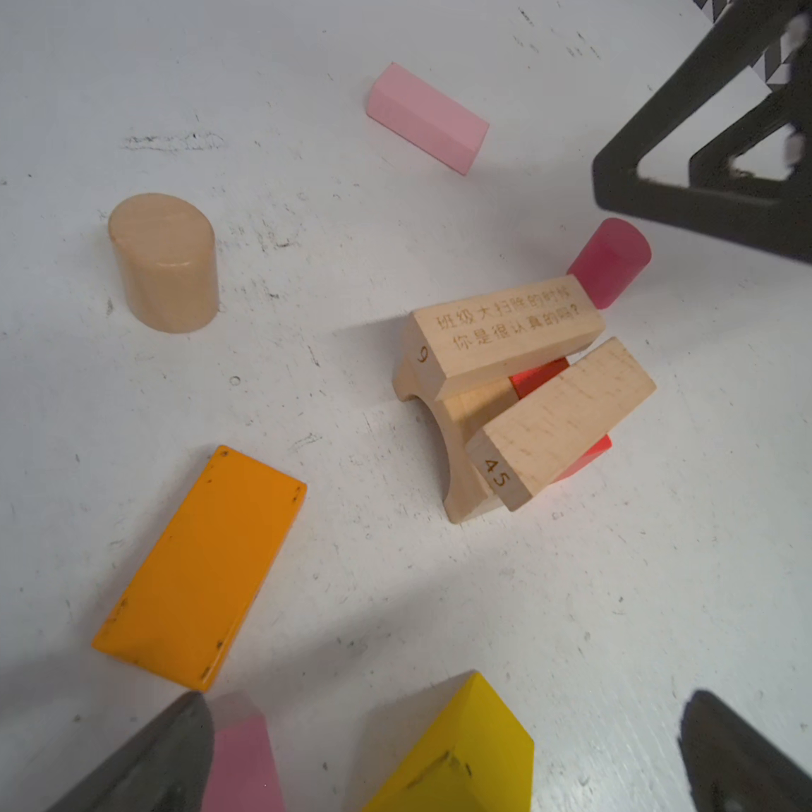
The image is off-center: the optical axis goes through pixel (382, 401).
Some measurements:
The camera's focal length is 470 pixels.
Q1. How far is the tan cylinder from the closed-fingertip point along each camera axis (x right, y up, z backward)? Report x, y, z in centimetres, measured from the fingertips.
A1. [-8.4, 11.3, -5.2]

